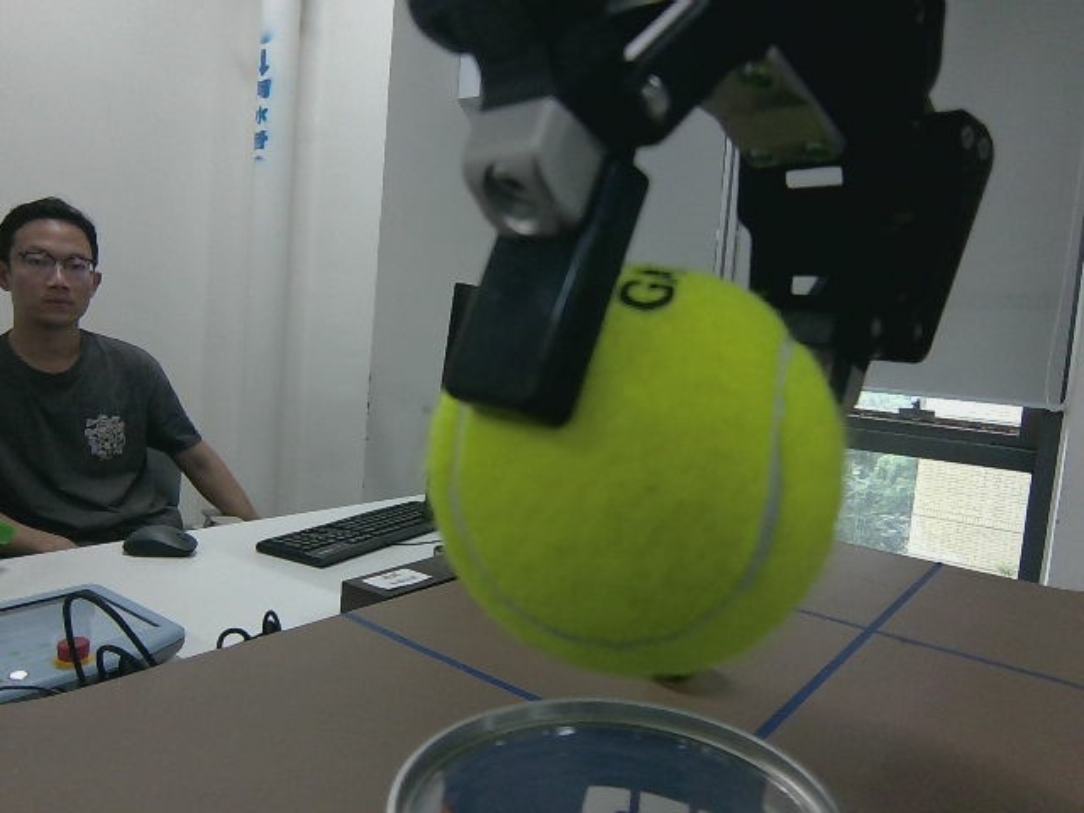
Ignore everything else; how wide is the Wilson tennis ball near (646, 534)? 7 centimeters
